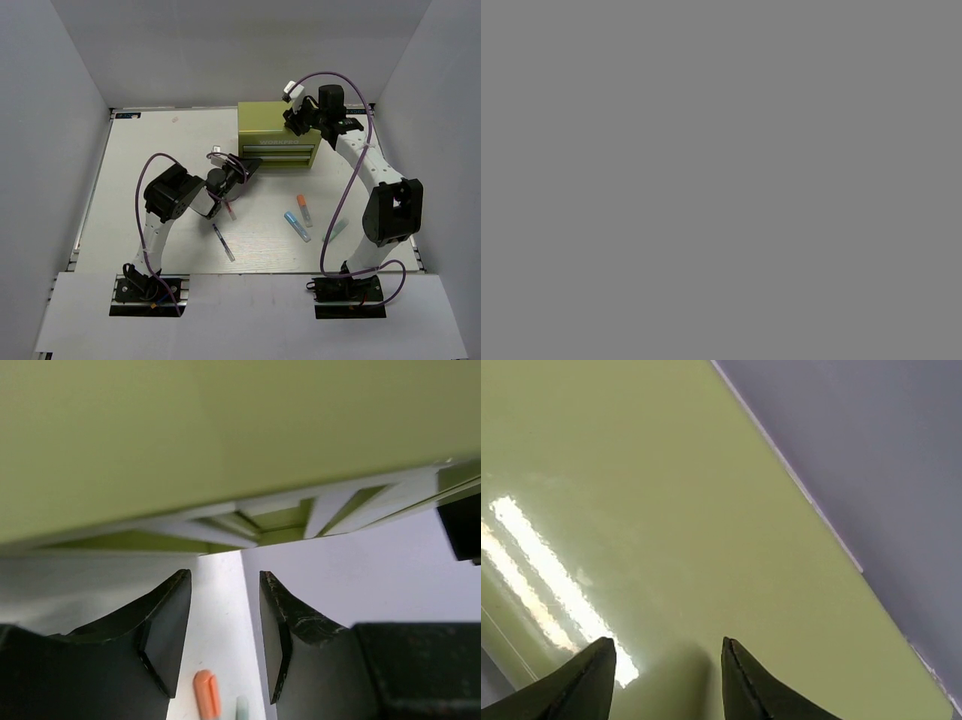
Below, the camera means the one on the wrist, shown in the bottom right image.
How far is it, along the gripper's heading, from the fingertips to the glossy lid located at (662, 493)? 5.9 cm
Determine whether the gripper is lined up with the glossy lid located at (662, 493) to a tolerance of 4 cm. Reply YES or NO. YES
